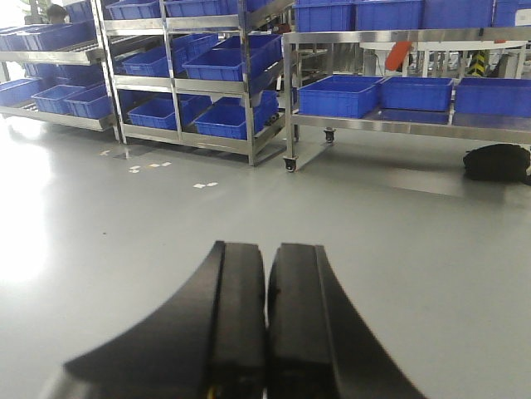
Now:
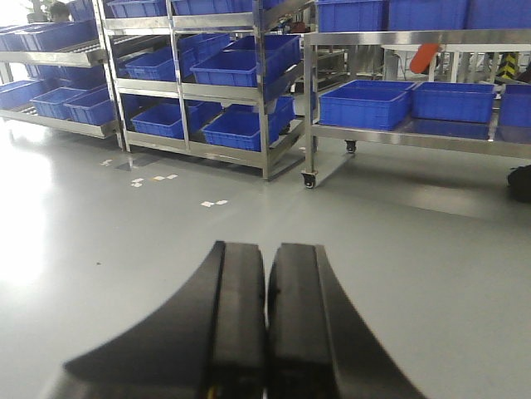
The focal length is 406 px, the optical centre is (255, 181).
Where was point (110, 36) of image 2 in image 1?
[108, 37]
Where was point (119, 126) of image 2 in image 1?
[116, 120]
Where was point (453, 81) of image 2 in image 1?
[424, 77]
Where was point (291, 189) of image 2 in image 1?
[274, 173]
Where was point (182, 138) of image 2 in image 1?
[175, 129]
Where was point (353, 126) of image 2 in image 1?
[328, 115]
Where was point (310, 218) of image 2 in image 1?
[290, 195]
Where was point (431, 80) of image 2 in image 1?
[405, 76]
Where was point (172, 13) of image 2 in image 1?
[166, 15]
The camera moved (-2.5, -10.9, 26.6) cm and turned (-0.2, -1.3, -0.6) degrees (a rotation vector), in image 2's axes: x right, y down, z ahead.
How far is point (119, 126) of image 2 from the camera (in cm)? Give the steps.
In image 1: (116, 120)
Lens distortion: small
With the camera's turn undone = (116, 120) rotated by (0.2, 1.3, 0.6) degrees = (127, 118)
Shift in x = 127 − 119 = 8 px, too small to triangulate
Depth ≈ 303.6 cm
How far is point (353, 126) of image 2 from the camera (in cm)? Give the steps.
In image 1: (328, 115)
Lens distortion: small
With the camera's turn undone = (328, 115) rotated by (0.2, 1.3, 0.6) degrees = (338, 114)
Shift in x = 338 − 353 = -15 px
Pixels from centre = 338 − 255 = 83 px
Depth = (focal length × move right − pixels from centre × move ahead) ÷ shift = (406 × (-2.5) − 83 × 26.6) ÷ (-15) = (-1015 − 2207.8) ÷ (-15) = -3222.8 ÷ (-15) = 214.9 cm
